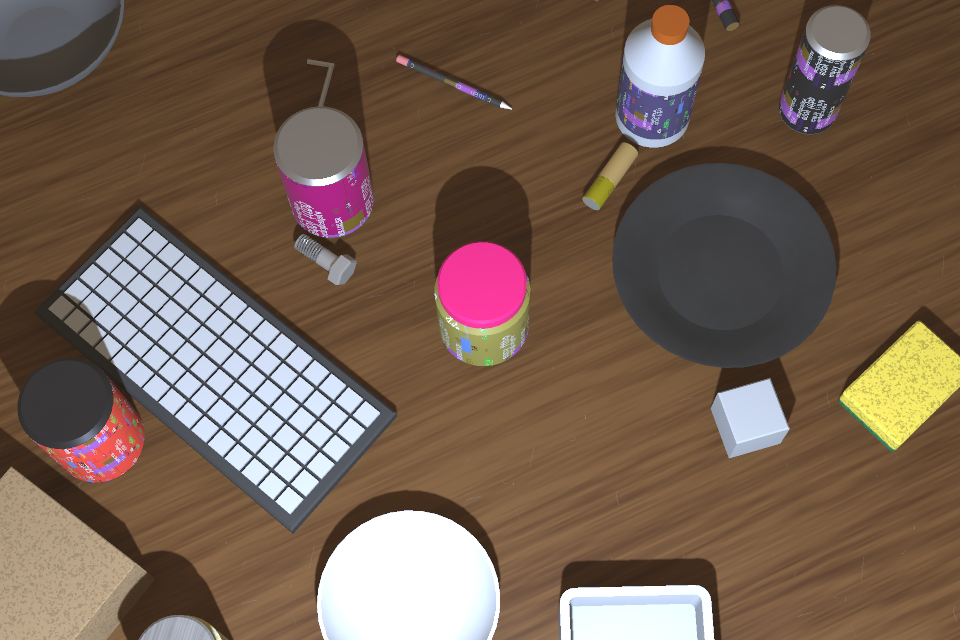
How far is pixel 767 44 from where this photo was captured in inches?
51.93

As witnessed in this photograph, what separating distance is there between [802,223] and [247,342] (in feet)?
1.607

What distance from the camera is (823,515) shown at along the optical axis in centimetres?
115.8

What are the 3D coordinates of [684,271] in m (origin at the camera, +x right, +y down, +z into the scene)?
(0.178, -0.042, 1.234)

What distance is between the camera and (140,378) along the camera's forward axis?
1.193 meters

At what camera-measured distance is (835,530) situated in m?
1.153

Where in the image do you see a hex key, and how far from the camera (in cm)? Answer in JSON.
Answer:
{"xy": [327, 78], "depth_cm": 130.9}

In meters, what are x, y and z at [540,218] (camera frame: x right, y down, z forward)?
(0.054, -0.090, 1.259)

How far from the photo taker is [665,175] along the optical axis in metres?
1.272

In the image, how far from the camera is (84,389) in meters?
1.092

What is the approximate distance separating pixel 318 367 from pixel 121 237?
0.215 meters

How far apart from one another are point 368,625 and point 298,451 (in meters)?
0.153

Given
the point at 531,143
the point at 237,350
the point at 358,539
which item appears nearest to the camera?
the point at 358,539

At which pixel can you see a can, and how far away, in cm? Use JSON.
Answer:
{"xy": [324, 171], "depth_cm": 115.6}

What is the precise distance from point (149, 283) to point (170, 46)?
0.248 metres

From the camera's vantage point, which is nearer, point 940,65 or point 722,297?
point 722,297

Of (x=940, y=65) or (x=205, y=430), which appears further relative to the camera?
(x=940, y=65)

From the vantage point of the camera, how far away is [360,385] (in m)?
1.191

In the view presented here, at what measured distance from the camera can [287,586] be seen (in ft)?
3.756
